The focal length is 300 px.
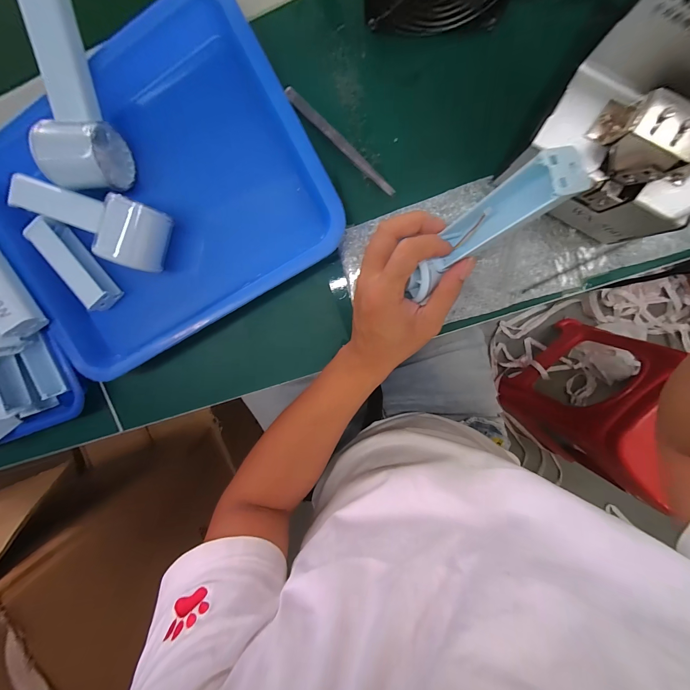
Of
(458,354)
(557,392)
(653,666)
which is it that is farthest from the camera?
(557,392)

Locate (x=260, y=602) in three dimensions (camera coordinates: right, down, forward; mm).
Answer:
(-67, 203, 236)

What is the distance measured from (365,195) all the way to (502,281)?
6.28 inches

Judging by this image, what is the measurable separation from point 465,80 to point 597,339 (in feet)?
2.722

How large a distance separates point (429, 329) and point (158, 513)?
0.552 meters

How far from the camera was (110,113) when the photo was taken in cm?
28.4

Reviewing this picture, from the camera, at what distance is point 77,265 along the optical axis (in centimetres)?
31.1

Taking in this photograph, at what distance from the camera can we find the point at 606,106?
0.658ft

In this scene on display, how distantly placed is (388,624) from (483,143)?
15.12 inches

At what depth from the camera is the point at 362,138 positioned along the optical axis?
29.3 centimetres

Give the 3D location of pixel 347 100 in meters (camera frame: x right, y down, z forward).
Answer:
(0.003, -0.237, 0.290)

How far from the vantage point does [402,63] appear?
11.06 inches

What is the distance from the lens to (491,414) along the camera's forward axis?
487mm

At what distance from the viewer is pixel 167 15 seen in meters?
0.267

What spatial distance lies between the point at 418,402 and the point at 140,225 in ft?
1.356

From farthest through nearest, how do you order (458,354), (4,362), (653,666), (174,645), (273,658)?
(458,354)
(4,362)
(174,645)
(273,658)
(653,666)

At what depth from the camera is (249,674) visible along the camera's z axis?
180mm

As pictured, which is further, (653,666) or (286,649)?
(286,649)

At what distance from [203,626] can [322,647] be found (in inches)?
3.72

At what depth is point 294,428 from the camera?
0.306 meters

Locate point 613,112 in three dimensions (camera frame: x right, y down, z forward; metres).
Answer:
(0.180, -0.156, 0.199)

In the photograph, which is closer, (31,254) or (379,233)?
(379,233)

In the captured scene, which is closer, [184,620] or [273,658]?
[273,658]
